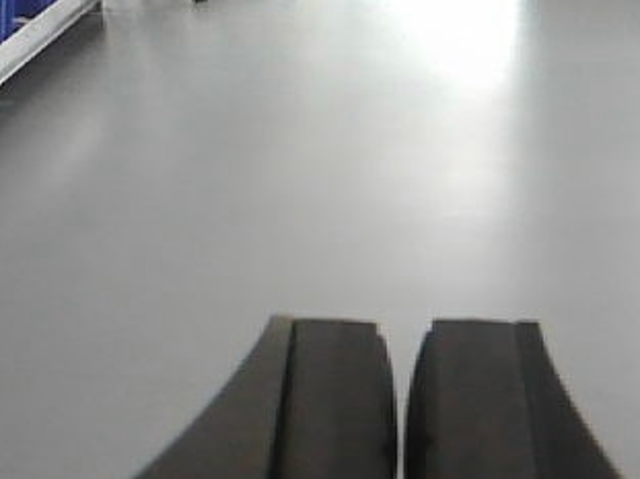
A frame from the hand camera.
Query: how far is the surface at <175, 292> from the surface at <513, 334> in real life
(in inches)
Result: ~69.6 inches.
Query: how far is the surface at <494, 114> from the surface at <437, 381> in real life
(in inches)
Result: ~98.9 inches.
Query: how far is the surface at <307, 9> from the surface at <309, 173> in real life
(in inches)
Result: ~53.8 inches.
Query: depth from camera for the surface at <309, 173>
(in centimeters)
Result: ~229.7 centimeters.
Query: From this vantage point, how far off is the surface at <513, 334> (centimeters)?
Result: ~11.7 centimeters.
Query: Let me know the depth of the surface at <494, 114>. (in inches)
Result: ~100.7 inches.
